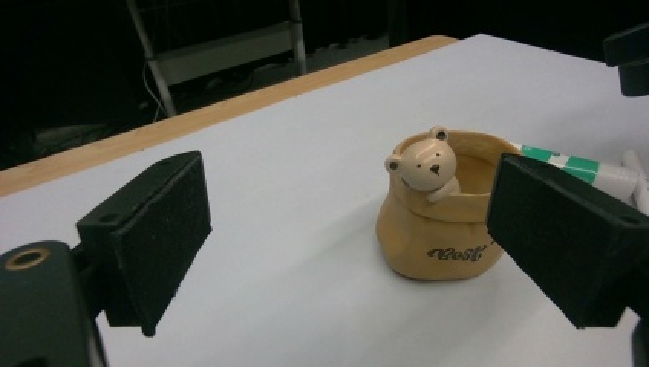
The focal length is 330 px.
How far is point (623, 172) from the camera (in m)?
0.269
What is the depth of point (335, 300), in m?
0.216
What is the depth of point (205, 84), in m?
2.057
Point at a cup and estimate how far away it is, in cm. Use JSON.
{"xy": [438, 216], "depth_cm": 18.3}
